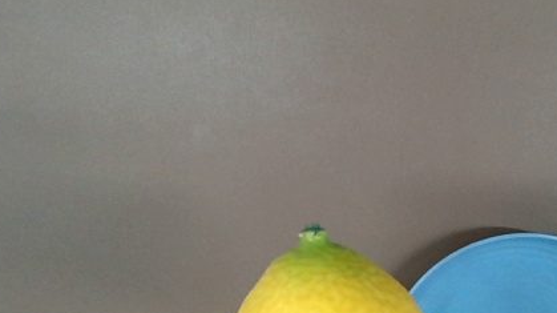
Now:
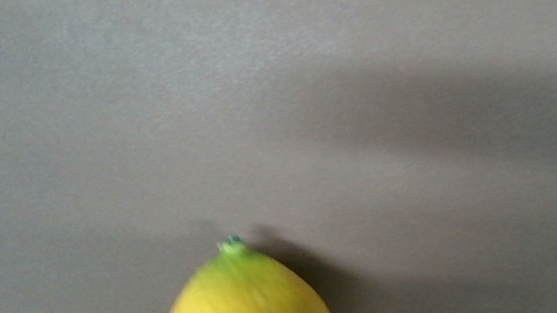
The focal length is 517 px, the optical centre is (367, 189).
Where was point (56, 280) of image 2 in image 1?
[38, 21]
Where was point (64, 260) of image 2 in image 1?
[44, 9]
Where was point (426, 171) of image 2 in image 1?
out of view
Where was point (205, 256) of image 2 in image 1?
[126, 8]
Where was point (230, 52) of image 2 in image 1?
out of view
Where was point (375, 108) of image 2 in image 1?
out of view
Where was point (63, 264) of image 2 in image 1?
[43, 11]
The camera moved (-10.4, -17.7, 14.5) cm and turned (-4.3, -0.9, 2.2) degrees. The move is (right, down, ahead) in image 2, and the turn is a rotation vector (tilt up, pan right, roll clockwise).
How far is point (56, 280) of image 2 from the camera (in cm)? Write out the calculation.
Match in image 1: (38, 21)
Lens distortion: small
Corrected for the turn = (38, 21) rotated by (4.3, 0.9, -2.2) degrees = (34, -8)
Parallax in y = -8 − 280 = -288 px
Pixels from centre = -8 − 189 = -197 px
Depth = (focal length × move down − pixels from centre × move ahead) ÷ parallax = (517 × (-17.7) − (-197) × 14.5) ÷ (-288) = (-9150.9 − (-2856.5)) ÷ (-288) = -6294.4 ÷ (-288) = 21.9 cm
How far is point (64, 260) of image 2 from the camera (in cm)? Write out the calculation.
Match in image 1: (44, 9)
Lens distortion: small
Corrected for the turn = (44, 9) rotated by (4.3, 0.9, -2.2) degrees = (39, -21)
Parallax in y = -21 − 260 = -281 px
Pixels from centre = -21 − 189 = -210 px
Depth = (focal length × move down − pixels from centre × move ahead) ÷ parallax = (517 × (-17.7) − (-210) × 14.5) ÷ (-281) = (-9150.9 − (-3045)) ÷ (-281) = -6105.9 ÷ (-281) = 21.7 cm
